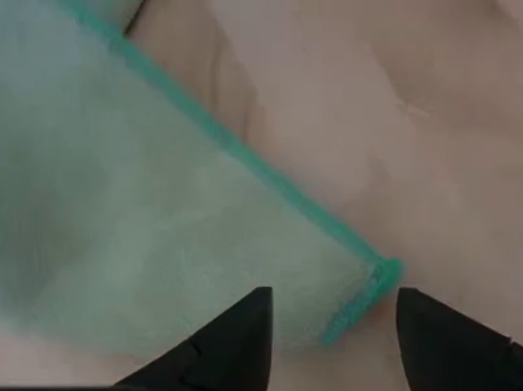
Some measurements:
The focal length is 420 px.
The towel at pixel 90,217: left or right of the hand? left
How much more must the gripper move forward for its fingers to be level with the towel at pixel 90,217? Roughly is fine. Looks like 6cm.
